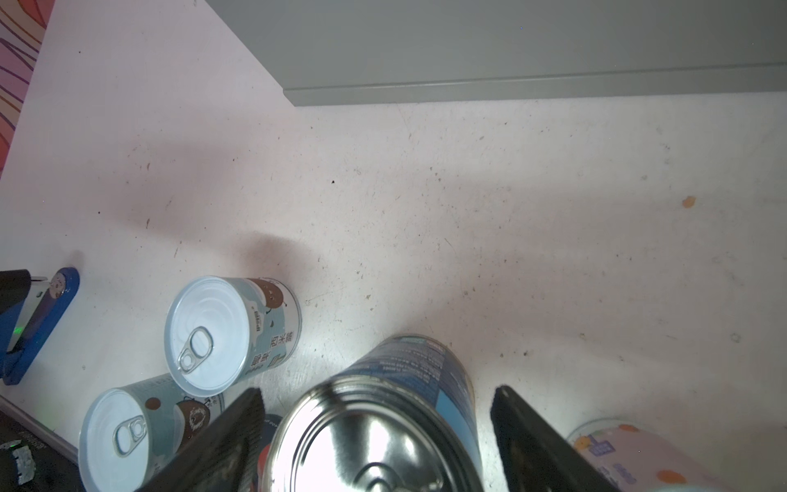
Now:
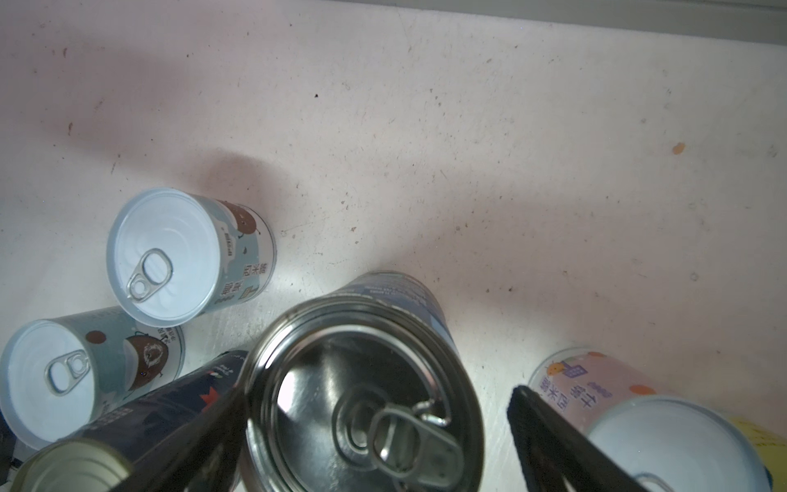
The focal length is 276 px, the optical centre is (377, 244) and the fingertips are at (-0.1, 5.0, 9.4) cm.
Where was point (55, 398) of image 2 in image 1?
[119, 459]
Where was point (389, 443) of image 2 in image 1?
out of view
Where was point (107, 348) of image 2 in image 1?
[161, 414]
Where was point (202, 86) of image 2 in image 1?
[244, 182]
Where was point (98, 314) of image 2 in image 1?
[156, 381]
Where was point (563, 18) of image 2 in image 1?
[547, 95]
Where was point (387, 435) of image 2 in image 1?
out of view
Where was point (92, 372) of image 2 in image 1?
[147, 436]
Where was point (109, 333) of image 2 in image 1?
[163, 400]
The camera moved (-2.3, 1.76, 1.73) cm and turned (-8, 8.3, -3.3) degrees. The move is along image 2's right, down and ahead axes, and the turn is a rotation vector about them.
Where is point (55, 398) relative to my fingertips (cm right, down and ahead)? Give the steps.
Match in image 1: (119, 459)
Lens distortion: small, but non-square pixels can throw off triangulation
Depth ≈ 17.0 cm
Right of the camera ≈ -20.0 cm
Down from the camera ≈ 9.0 cm
From the fingertips = (right, down, depth) - fingertips = (-20.0, 9.0, 17.0) - (-0.1, 5.0, 9.4) = (-19.9, 4.0, 7.6) cm
Between the fingers? no
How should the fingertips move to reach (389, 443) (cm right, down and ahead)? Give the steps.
Match in image 1: out of view, so can't triangulate
Depth ≈ 8.6 cm
Right of the camera ≈ 0.4 cm
Down from the camera ≈ 5.8 cm
From the fingertips = (right, down, depth) - fingertips = (0.4, 5.8, 8.6) - (-0.1, 5.0, 9.4) = (0.5, 0.8, -0.8) cm
Between the fingers? yes
